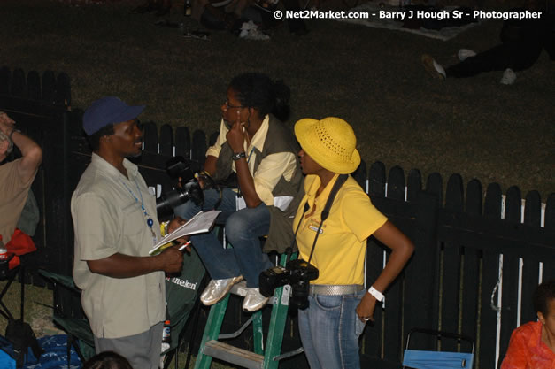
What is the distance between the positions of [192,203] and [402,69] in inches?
886

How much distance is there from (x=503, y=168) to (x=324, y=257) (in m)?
13.1

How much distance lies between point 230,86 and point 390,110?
1749cm

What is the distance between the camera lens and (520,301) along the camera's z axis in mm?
11609

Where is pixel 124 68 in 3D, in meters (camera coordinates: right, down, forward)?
(-3.20, -2.42, 33.66)

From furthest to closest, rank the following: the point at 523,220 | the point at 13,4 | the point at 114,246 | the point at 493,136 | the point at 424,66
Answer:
the point at 13,4 > the point at 424,66 > the point at 493,136 > the point at 523,220 > the point at 114,246

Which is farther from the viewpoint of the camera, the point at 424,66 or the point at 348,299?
the point at 424,66

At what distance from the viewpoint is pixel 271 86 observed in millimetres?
11312

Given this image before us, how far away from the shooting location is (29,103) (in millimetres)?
16000

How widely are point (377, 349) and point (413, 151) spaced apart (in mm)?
11224

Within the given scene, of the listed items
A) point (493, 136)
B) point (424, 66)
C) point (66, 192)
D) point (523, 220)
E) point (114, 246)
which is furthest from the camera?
point (424, 66)

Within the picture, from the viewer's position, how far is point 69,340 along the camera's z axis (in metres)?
12.8

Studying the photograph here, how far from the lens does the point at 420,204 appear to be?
38.4 ft

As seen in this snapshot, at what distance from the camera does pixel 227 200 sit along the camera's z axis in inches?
460

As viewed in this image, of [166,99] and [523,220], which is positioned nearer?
[523,220]

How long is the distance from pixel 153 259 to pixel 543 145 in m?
15.7

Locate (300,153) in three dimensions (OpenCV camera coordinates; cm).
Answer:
(14, -19, 1010)

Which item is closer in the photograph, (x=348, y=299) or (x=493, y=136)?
(x=348, y=299)

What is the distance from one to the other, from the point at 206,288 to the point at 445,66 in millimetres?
22908

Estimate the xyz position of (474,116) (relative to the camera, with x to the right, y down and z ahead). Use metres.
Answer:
(3.37, -1.17, 27.59)

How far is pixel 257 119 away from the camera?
11148 mm

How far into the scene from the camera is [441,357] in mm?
11203

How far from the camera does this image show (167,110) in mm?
27812
